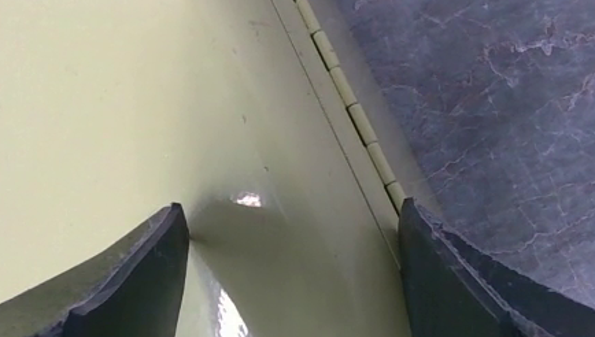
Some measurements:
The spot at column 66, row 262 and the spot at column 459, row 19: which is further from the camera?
The spot at column 459, row 19

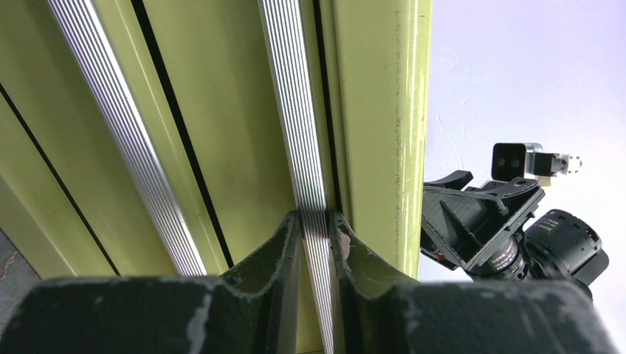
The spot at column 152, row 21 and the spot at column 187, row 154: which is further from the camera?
The spot at column 187, row 154

